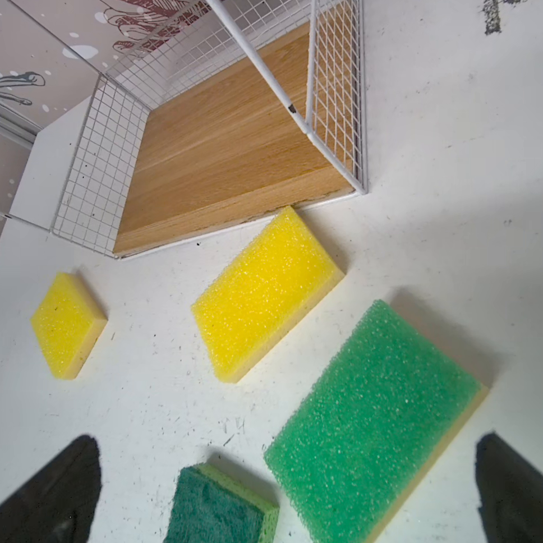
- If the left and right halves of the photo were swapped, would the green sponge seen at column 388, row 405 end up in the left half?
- Yes.
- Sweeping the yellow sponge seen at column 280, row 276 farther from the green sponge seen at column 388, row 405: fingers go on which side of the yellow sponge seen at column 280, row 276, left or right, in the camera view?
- Right.
